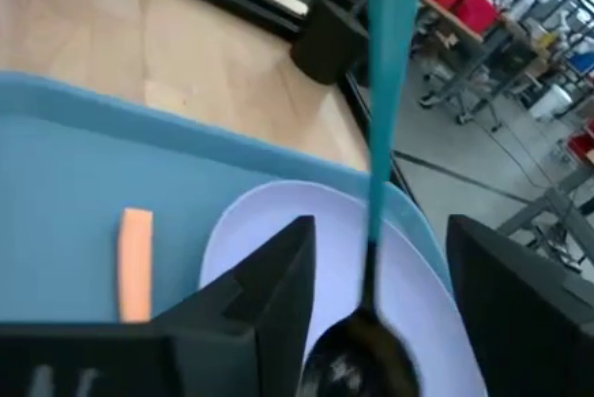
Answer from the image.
Q1. how far to the plate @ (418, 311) from gripper tips in each direction
I need it in m. Leave out the unit. Positive means right and down and forward.
A1. +0.059, +0.201, +0.211

